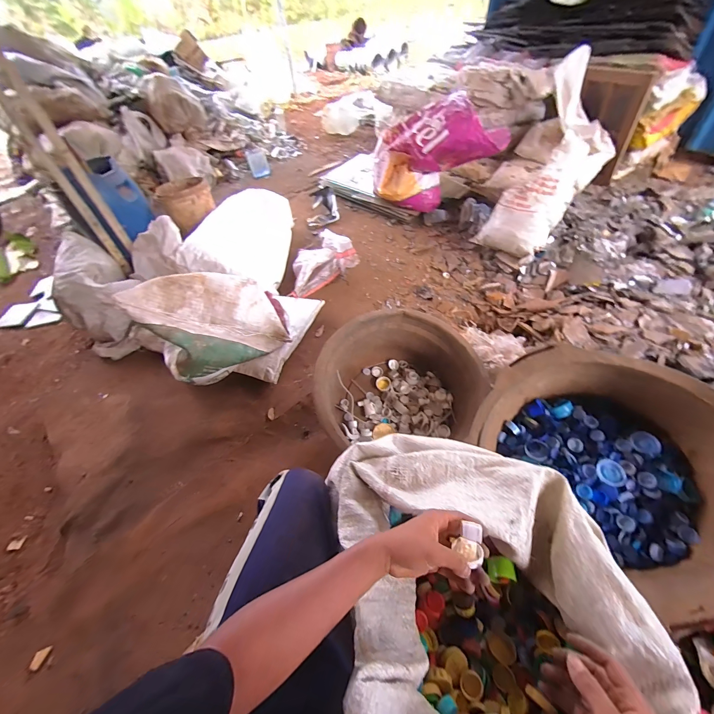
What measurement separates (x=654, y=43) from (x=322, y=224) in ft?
5.90

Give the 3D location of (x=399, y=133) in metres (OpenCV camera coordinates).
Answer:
(0.213, -1.114, 1.578)

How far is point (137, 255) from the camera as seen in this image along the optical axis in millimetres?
1458

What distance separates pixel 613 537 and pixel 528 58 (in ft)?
7.74

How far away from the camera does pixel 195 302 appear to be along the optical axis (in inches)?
43.87

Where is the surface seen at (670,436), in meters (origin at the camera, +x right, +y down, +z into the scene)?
(0.817, 0.206, 0.826)

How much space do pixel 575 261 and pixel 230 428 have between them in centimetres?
162.6

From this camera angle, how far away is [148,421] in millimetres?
1233

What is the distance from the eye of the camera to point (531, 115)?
1.89 meters

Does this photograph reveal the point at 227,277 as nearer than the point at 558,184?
Yes

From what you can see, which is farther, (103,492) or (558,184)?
(558,184)

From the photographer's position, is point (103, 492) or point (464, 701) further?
point (103, 492)

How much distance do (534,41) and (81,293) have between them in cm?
262.0

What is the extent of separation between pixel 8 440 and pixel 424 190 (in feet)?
7.57

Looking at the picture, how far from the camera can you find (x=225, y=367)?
1.18 meters

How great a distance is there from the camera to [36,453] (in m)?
1.33

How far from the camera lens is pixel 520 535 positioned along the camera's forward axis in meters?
0.46

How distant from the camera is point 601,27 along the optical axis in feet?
5.25

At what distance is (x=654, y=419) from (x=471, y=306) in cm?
76.3

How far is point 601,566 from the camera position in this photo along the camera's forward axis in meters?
0.43

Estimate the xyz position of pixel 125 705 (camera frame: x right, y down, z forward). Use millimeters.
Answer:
(-199, 299, 272)

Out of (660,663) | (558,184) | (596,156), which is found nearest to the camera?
(660,663)

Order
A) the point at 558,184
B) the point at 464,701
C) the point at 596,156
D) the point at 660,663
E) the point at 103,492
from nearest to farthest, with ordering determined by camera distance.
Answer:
the point at 660,663 < the point at 464,701 < the point at 103,492 < the point at 558,184 < the point at 596,156
